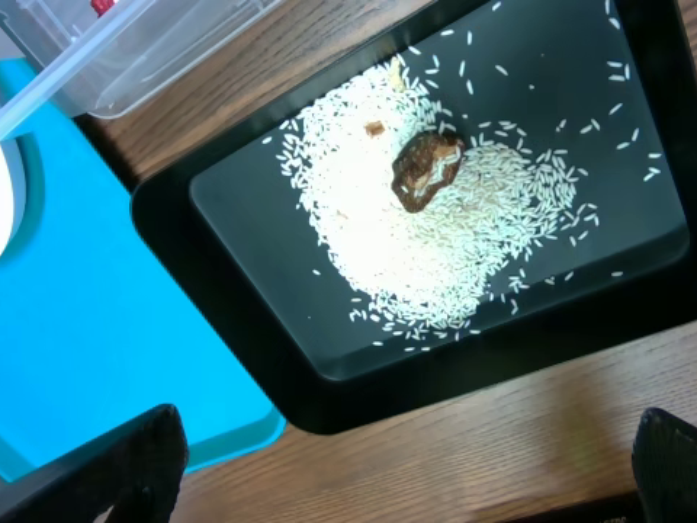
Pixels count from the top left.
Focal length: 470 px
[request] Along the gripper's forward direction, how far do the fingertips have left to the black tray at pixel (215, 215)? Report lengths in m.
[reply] 0.20
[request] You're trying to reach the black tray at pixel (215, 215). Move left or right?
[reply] left
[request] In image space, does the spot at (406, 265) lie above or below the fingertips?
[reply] above
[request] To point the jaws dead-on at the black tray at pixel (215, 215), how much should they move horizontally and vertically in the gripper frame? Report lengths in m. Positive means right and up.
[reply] -0.12, -0.02
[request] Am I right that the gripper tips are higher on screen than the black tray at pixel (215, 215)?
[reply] no
